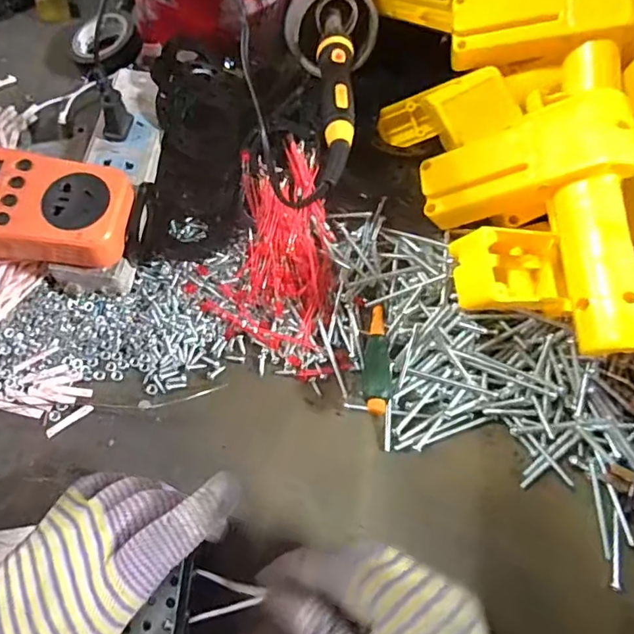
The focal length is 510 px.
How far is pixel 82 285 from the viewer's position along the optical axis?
0.332 meters

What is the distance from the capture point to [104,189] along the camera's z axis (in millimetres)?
302

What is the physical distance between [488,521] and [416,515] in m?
0.045

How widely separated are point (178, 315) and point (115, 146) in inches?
5.41

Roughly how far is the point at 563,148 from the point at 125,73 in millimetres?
314

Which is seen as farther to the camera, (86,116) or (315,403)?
(86,116)

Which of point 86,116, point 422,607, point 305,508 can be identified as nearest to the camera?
point 422,607

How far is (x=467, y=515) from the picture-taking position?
0.332 m

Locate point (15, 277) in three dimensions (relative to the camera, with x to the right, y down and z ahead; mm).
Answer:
(-211, -28, 329)

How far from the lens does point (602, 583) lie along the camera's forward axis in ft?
1.091

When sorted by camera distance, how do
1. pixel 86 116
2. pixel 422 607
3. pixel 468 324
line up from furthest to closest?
pixel 86 116
pixel 468 324
pixel 422 607

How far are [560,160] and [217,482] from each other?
0.258 meters

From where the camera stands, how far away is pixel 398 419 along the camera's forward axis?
0.345 m

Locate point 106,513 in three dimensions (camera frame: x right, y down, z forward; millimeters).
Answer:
(-104, 97, 242)

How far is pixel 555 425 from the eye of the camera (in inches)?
13.92

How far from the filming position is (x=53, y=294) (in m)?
0.334

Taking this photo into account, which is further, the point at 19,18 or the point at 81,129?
the point at 19,18

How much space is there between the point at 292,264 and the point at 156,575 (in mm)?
203

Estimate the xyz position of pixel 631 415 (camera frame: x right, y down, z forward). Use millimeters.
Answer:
(200, 63, 366)

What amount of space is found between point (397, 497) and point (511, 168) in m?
0.211

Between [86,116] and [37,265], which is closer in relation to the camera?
[37,265]

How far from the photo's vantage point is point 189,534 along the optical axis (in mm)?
229

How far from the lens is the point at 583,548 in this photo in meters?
0.339
